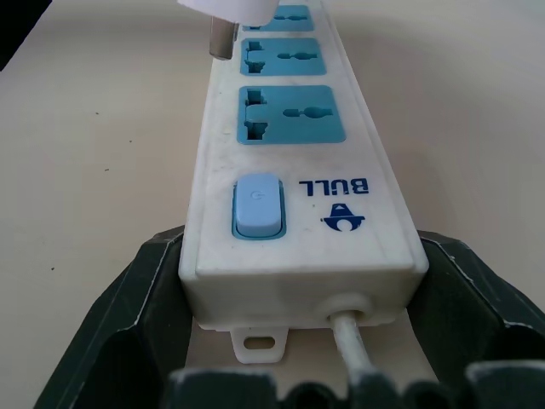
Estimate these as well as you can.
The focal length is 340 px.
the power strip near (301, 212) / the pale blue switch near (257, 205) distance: 1.1 cm
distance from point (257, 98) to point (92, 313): 8.1 cm
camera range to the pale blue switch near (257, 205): 7.6 cm
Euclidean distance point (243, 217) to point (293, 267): 1.5 cm
